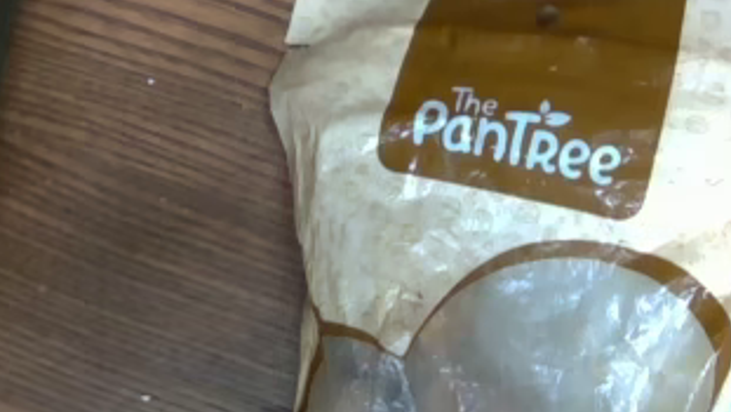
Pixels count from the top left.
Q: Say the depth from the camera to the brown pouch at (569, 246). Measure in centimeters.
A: 19.8 cm
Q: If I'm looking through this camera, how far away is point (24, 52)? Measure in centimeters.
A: 24.5 cm
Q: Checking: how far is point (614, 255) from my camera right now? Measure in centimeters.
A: 19.6 cm
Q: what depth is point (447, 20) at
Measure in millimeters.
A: 220 mm
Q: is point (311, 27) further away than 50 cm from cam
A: nope
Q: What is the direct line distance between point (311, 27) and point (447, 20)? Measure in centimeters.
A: 4.5 cm
